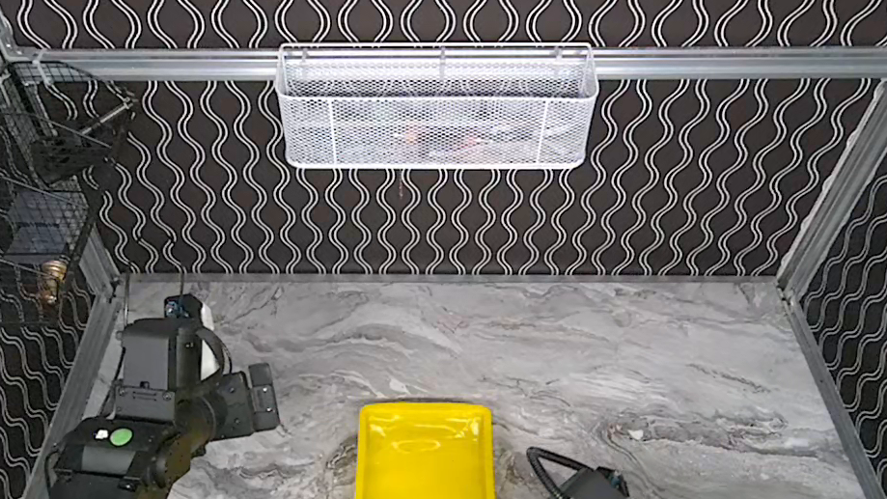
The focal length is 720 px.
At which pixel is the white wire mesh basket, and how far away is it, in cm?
(405, 94), 60.6 cm
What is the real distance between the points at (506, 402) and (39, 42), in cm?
80.2
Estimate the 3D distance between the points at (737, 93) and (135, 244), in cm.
96.4
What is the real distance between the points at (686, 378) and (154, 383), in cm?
81.9
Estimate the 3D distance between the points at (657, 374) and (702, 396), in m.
0.072
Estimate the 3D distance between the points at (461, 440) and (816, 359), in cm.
62.9
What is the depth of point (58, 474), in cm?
51.9
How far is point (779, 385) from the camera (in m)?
1.091
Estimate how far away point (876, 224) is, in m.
1.052
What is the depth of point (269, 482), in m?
0.990
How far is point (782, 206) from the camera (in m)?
1.150
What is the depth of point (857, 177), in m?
1.071
